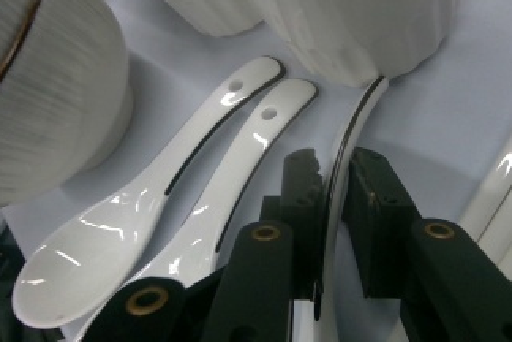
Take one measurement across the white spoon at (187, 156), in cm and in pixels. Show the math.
Real span ≈ 13.2 cm
Endpoints: (24, 321), (278, 65)
Apparent span = sqrt((278 - 24)^2 + (321 - 65)^2) = 361 px
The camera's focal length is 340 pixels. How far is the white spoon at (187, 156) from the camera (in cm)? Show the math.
Distance = focal length * real span / apparent span = 340 * 13.2 / 361 = 12.4 cm
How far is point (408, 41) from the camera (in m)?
0.100
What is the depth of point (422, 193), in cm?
10.3
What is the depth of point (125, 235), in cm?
13.3
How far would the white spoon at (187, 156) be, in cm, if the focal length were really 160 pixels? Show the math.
Distance = focal length * real span / apparent span = 160 * 13.2 / 361 = 5.9 cm
